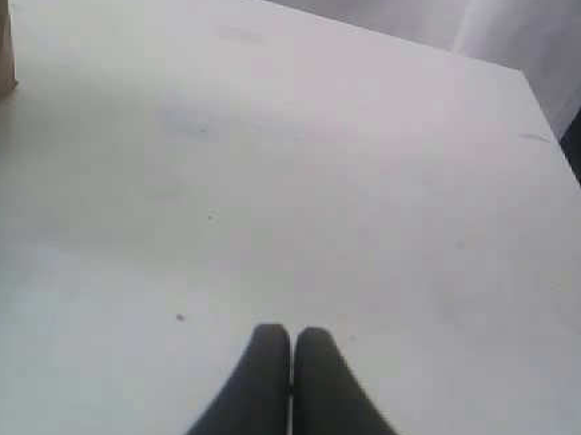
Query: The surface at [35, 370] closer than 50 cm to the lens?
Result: yes
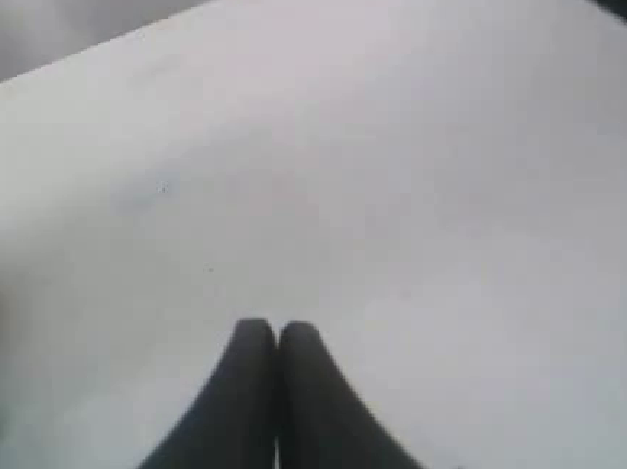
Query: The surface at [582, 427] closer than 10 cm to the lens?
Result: no
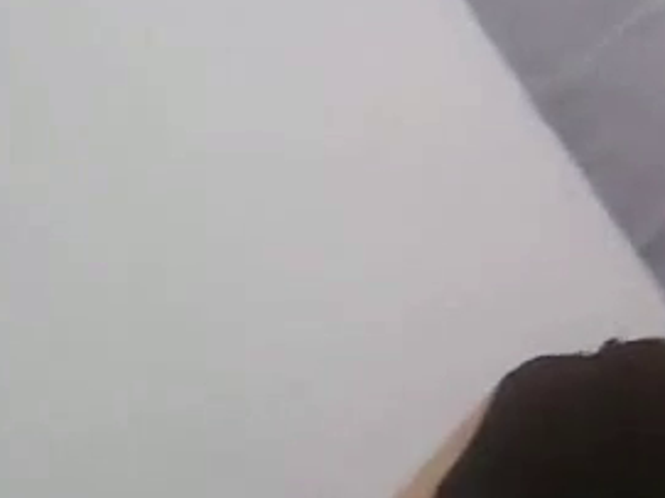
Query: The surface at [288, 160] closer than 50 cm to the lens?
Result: no
